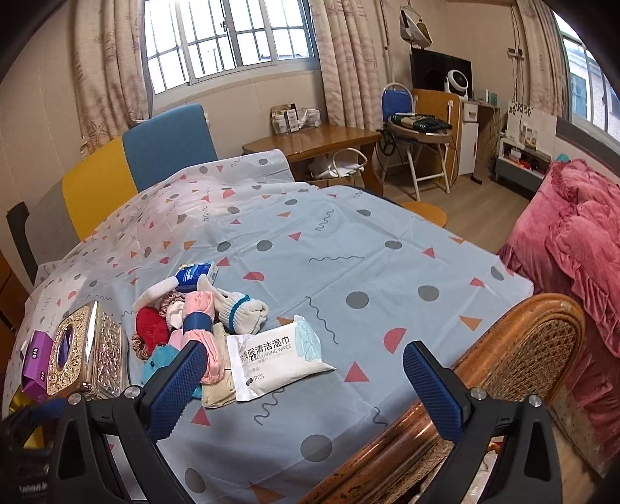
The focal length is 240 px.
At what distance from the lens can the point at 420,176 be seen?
1654 mm

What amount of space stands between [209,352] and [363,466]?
0.189 m

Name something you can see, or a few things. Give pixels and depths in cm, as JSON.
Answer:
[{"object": "counter", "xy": [388, 271], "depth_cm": 35.3}]

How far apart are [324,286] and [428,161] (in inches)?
71.22

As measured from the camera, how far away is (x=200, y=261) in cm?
45.0

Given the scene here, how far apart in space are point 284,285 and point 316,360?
6.20 inches

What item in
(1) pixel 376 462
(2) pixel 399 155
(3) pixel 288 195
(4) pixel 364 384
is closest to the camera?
(1) pixel 376 462

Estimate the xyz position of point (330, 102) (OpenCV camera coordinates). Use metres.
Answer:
(0.152, -0.997, 1.147)

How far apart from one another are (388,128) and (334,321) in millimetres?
1545

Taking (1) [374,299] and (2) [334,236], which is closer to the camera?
(1) [374,299]

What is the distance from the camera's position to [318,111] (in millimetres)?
1207

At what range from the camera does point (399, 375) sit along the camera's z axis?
23.2 centimetres

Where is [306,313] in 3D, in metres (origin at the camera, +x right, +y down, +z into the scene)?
(0.002, 0.058, 0.324)

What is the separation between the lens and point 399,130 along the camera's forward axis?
1258 millimetres

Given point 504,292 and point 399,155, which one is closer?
point 504,292

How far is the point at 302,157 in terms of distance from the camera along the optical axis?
2.773 feet

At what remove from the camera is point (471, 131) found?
134.1 centimetres

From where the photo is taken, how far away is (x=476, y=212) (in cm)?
132.8
